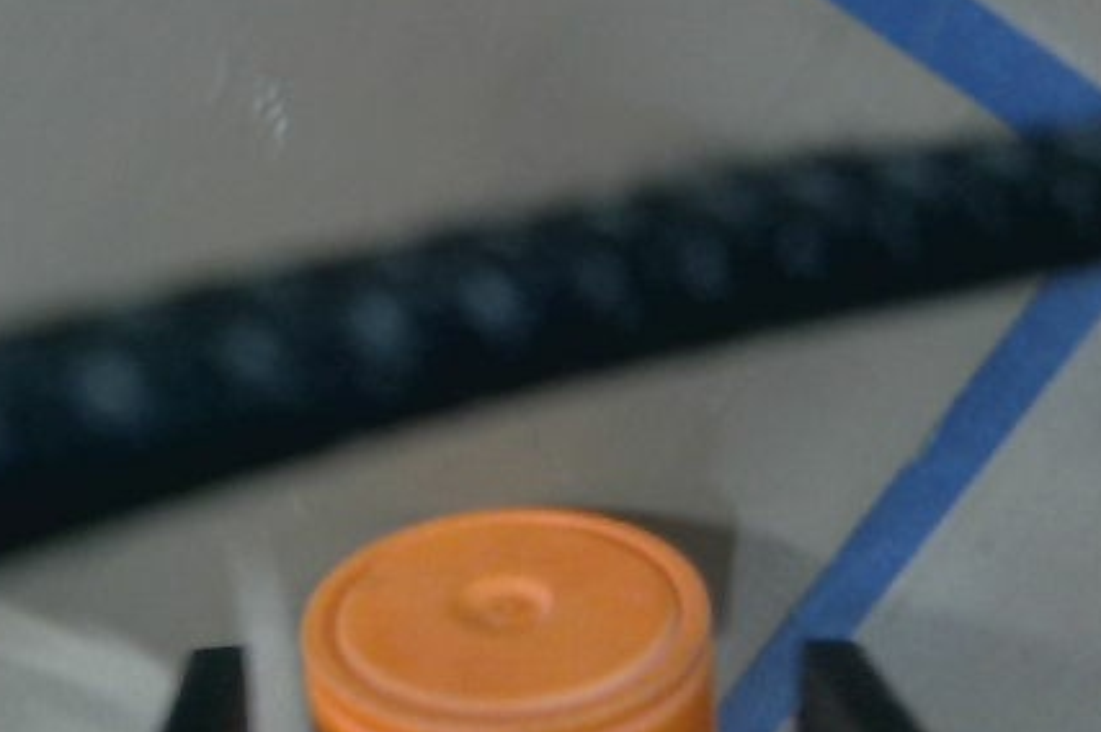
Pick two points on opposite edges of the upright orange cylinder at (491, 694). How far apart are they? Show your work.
Actual size ≈ 4.6 cm
Edge pixels: (305, 694), (715, 694)
Size in the image = 715 − 305 = 410 px
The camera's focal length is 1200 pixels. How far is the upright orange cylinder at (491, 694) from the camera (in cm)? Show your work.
Depth = focal length × actual size / size in the image = 1200 × 4.6 / 410 = 13.5 cm
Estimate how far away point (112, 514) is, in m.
0.157
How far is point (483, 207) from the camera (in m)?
0.150
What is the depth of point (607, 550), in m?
0.148
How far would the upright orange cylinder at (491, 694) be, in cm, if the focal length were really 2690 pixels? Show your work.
Depth = focal length × actual size / size in the image = 2690 × 4.6 / 410 = 30.2 cm
